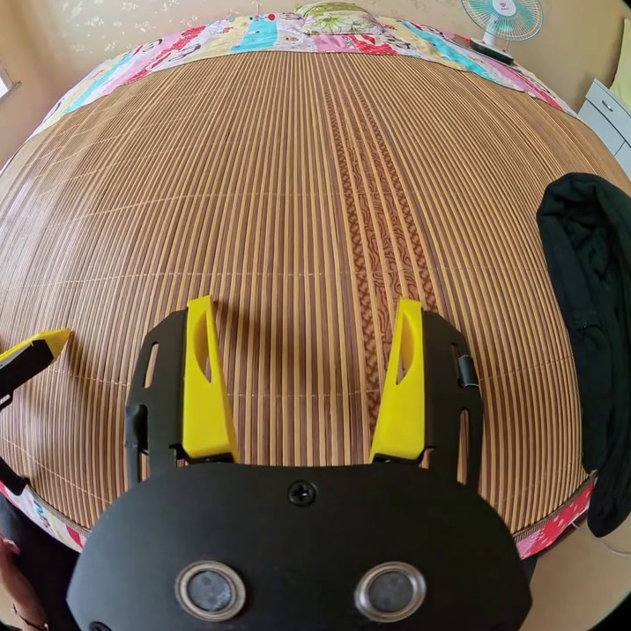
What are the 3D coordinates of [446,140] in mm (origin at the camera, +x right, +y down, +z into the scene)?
(149, -189, 211)

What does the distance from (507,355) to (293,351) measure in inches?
5.50

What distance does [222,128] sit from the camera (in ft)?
0.660

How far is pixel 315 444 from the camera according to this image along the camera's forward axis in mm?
118

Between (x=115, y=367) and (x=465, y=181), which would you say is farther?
(x=465, y=181)

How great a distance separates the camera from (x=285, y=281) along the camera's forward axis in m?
0.146

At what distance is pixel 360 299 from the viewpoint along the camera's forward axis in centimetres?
14.4

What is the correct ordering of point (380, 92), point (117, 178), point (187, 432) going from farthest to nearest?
point (380, 92)
point (117, 178)
point (187, 432)

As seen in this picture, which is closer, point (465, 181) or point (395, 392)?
point (395, 392)

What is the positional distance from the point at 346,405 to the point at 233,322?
7.7 cm

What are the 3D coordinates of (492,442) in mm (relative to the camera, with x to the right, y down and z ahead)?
(108, 78, 118)

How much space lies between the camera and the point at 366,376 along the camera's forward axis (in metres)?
0.131

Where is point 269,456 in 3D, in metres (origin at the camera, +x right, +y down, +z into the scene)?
(-0.023, 0.072, 0.115)

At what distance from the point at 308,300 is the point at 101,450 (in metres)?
0.163

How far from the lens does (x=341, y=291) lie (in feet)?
0.477

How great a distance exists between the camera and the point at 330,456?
116 mm

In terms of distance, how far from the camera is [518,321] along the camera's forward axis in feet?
0.473

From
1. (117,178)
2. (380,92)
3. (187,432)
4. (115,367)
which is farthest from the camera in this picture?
(380,92)

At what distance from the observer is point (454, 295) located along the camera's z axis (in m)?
0.148

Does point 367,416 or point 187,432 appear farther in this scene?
point 367,416

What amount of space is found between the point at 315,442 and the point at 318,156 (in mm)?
212

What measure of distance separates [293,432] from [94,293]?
169 millimetres

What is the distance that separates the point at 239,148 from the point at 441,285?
204mm
